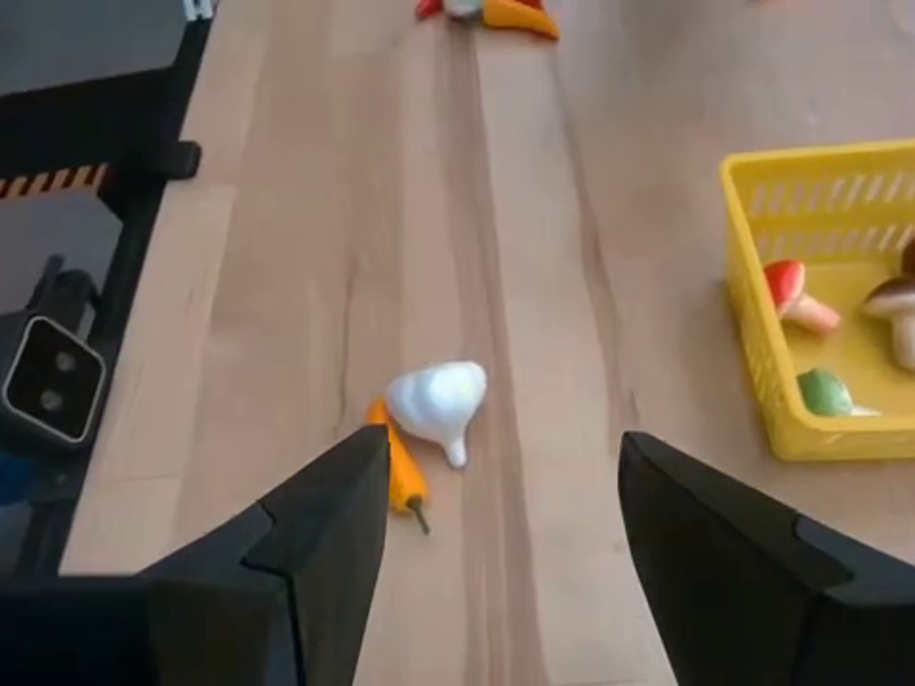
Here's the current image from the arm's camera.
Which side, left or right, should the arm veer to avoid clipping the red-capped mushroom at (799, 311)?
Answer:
Left
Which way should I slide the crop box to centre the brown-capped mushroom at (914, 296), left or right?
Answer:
Right
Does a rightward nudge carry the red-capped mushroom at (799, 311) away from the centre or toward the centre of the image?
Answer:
Away from the centre
